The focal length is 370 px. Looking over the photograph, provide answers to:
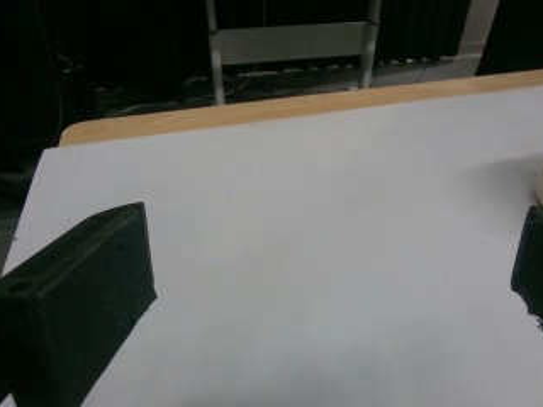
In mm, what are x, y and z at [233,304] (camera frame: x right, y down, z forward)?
(-22, 59, 218)

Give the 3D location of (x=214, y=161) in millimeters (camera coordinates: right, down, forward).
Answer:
(-51, -38, 339)

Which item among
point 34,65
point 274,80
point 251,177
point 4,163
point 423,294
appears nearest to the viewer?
point 423,294

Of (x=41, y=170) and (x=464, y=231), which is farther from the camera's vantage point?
(x=41, y=170)

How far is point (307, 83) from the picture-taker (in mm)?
2099

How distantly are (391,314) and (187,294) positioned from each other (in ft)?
0.40

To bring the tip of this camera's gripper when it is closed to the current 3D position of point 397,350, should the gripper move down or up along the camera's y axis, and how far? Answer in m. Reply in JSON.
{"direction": "down", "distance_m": 0.071}

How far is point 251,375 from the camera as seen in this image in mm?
184

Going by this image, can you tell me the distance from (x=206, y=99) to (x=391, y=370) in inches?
75.07

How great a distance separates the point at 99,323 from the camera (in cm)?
7.1

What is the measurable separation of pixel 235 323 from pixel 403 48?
2.48 meters

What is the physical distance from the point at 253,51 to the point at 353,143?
1468 millimetres

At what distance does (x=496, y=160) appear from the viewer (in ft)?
1.10

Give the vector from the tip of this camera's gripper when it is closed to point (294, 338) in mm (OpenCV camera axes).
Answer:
(-5, 66, 87)

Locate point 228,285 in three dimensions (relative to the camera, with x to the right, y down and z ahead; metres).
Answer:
(-0.026, 0.051, 0.229)

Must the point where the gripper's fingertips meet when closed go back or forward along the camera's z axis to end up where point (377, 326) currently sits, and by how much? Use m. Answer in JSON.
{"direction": "forward", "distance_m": 0.091}

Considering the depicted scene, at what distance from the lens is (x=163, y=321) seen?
8.28 inches

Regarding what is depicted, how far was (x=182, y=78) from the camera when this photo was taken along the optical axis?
5.427 feet

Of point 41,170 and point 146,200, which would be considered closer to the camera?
point 146,200

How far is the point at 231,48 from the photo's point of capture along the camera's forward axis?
165.5cm

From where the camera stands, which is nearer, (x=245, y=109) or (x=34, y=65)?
(x=245, y=109)

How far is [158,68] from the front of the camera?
1636 millimetres

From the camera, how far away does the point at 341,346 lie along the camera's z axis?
0.639 ft

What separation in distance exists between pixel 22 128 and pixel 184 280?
4.372ft

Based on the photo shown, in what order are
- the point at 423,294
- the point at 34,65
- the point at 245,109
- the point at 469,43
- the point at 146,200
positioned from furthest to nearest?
the point at 469,43
the point at 34,65
the point at 245,109
the point at 146,200
the point at 423,294

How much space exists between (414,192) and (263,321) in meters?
0.17

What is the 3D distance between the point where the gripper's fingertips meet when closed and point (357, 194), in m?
0.19
